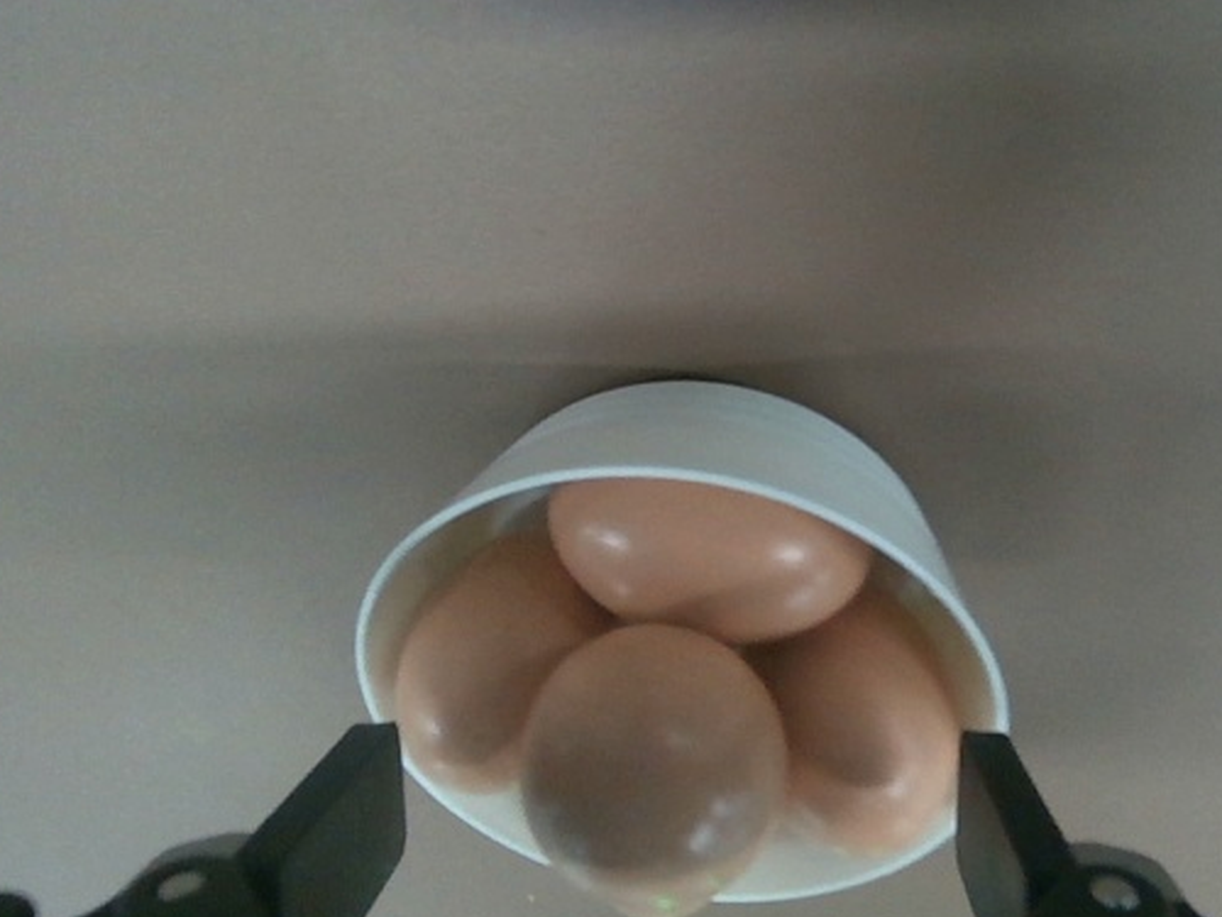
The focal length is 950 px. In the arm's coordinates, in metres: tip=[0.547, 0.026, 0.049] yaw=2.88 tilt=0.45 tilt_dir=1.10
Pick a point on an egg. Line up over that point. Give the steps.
Egg: at (653, 766)
Going straight down, the gripper lands at: (689, 751)
Error right in the picture ≈ -0.002 m
Error up in the picture ≈ 0.017 m
Picture right, in the arm's axes = (cos(yaw), sin(yaw)) = (cos(2.88), sin(2.88)) = (-0.966, 0.259)
Picture up, in the arm's axes = (-sin(yaw), cos(yaw)) = (-0.259, -0.966)
Move = error right × picture right + error up × picture up = -0.002 × (-0.966, 0.259) + 0.017 × (-0.259, -0.966) = (-0.002, -0.017) m
Goal = tip + move = (0.547, 0.026) + (-0.002, -0.017) = (0.545, 0.009) m
Distance to move = √((-0.002)² + (-0.017)²) = 0.017 m
Lined up to begin with (within 0.02 m)? 0.017 < 0.02, so yes
